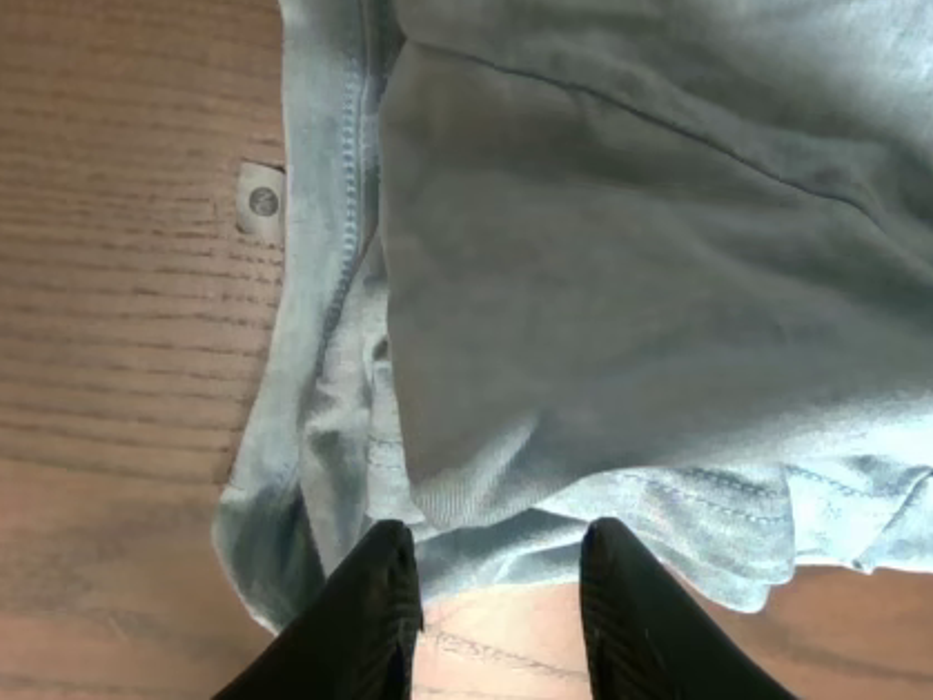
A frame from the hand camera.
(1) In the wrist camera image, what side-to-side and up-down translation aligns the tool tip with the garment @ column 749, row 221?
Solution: Right: 5.5 cm, up: 1.8 cm.
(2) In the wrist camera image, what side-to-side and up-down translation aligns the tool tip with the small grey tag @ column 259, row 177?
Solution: Left: 5.1 cm, up: 2.7 cm.
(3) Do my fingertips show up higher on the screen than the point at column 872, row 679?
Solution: Yes.
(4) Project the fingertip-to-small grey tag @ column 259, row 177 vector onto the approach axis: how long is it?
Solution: 8.1 cm.
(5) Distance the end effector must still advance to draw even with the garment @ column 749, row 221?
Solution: 7.8 cm.
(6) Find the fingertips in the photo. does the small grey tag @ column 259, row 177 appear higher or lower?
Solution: Higher.
